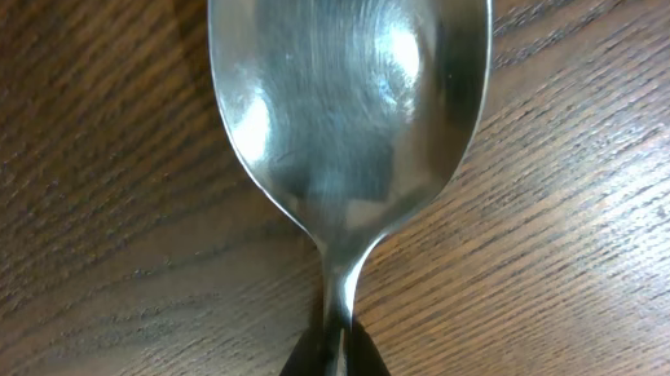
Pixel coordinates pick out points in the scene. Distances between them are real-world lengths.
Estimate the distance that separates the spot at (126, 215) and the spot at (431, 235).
about 6.4 cm

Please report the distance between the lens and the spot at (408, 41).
about 7.0 cm

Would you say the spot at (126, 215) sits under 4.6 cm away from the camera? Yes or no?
no

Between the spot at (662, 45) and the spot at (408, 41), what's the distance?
about 4.2 cm

